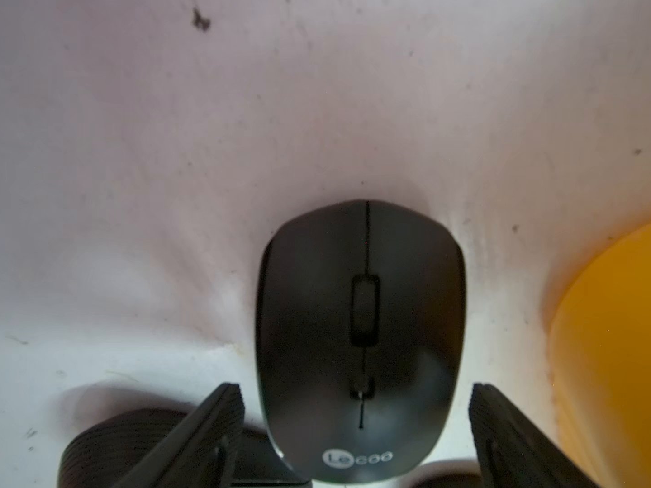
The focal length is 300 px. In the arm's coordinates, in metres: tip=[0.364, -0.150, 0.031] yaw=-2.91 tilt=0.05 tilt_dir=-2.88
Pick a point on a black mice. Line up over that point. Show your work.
Black mice: at (359, 305)
Going straight down, the gripper lands at: (353, 401)
Offset right in the picture ≈ 0.002 m
Offset up in the picture ≈ 0.038 m
Picture right, in the arm's axes = (cos(yaw), sin(yaw)) = (cos(-2.91), sin(-2.91)) = (-0.973, -0.230)
Picture up, in the arm's axes = (-sin(yaw), cos(yaw)) = (0.230, -0.973)
Move = offset right · picture right + offset up · picture up = 0.002 · (-0.973, -0.230) + 0.038 · (0.230, -0.973) = (0.007, -0.037) m
New position = tip + move = (0.364, -0.150) + (0.007, -0.037) = (0.371, -0.187) m
Length of the move = √(0.007² + (-0.037)²) = 0.038 m
Lined up to begin with (within 0.02 m)? 0.038 ≥ 0.02, so no
